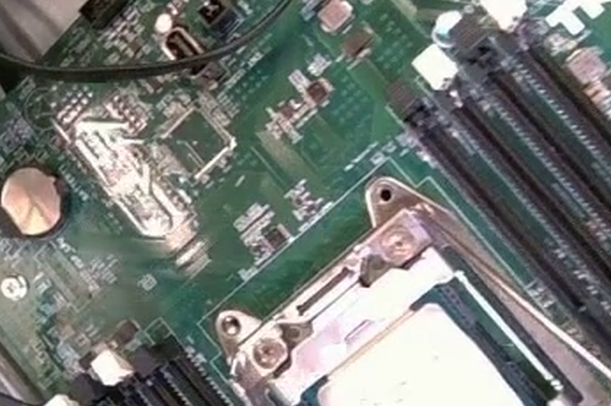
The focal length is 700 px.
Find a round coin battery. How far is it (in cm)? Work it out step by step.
Position in the image: (32, 200)
Edges: (13, 170), (53, 230)
Size in the image = √((53 - 13)² + (230 - 170)²) = 72 px
Physical size ≈ 2.2 cm
Depth = focal length × physical size / size in the image = 700 × 2.2 / 72 = 21.4 cm
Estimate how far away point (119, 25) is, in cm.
19.8
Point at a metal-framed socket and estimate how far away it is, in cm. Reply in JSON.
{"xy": [428, 364], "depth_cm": 18.0}
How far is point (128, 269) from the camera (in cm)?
20.5
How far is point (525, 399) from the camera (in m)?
0.18
